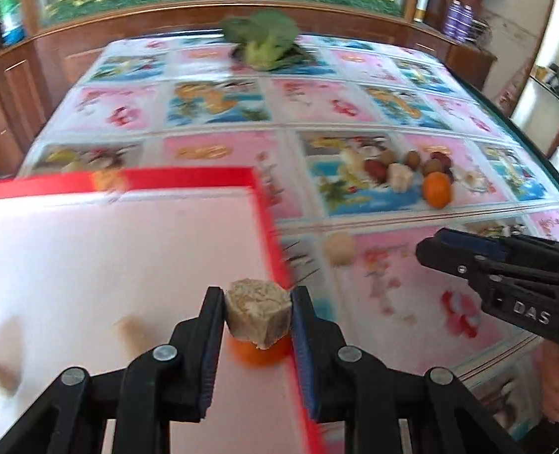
Measured point to point, the box at pixel 99,249 and the surface at 462,319 are 10.8 inches apart.
Measured point to point, the surface at 405,10 and the tan chunk at pixel 258,311 are 63.5 inches apart.
Measured point to point, the surface at 419,163 and the surface at 188,328 are 11.5 inches apart.
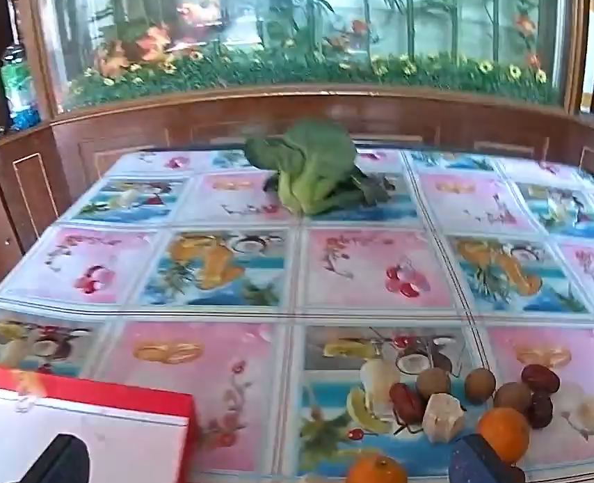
Measured point to point, the patterned tablecloth at pixel 368,276 and the surface at 345,243 are 2.2 inches apart.
Measured point to point, the leafy green vegetable at pixel 306,165 and the surface at 37,289 are 11.5 inches apart.
Measured point to point, the surface at 160,296 and the surface at 218,23 are 42.5 inches apart.
